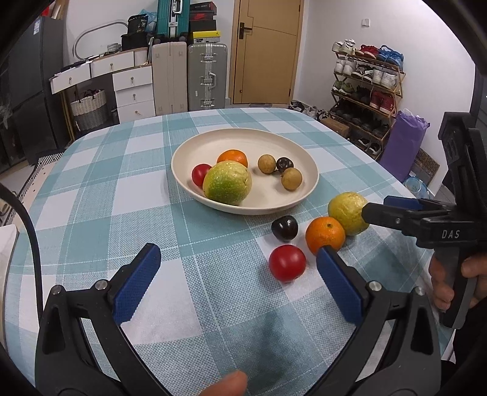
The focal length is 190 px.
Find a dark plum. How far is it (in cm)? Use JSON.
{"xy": [284, 228], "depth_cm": 20.1}
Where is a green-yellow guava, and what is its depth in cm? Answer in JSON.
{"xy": [227, 182], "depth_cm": 21.2}
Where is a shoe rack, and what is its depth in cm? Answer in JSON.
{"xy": [365, 91], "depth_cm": 137.7}
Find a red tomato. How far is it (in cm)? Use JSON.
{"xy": [287, 262], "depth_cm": 16.0}
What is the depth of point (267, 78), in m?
2.256
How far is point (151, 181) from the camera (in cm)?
28.1
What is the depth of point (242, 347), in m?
0.120
